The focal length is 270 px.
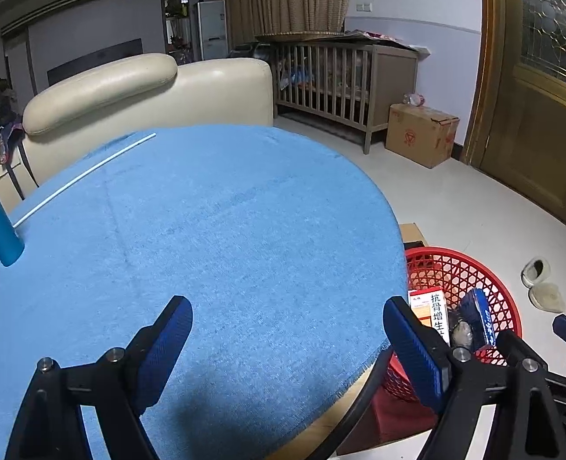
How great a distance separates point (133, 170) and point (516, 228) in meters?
1.95

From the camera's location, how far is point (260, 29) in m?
3.02

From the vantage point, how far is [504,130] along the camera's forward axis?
57.56 inches

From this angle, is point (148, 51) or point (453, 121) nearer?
point (453, 121)

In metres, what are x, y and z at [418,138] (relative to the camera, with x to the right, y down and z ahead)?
(1.011, -0.681, 1.742)

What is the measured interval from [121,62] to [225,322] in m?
0.81

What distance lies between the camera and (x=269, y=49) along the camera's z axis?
2321 millimetres

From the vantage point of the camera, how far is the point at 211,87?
77.9 centimetres

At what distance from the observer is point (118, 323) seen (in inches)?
9.30

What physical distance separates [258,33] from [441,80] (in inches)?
105.56

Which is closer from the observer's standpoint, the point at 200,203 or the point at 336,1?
the point at 200,203

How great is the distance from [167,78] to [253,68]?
0.32 meters

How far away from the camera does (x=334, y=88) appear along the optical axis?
192.3 cm

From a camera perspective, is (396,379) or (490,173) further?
(490,173)

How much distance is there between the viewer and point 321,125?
245.4cm

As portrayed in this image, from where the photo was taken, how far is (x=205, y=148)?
58.3 cm

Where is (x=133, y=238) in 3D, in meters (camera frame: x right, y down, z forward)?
(-0.214, 0.013, 0.345)

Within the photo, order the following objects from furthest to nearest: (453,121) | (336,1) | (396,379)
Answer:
(336,1) → (453,121) → (396,379)

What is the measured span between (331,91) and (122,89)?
1772 mm

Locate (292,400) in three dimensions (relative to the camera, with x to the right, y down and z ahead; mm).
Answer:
(7, 137, 185)

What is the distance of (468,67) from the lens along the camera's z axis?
144.3 centimetres

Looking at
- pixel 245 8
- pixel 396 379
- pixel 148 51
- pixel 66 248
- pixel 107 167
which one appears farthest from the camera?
pixel 148 51

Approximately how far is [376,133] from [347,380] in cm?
228.2
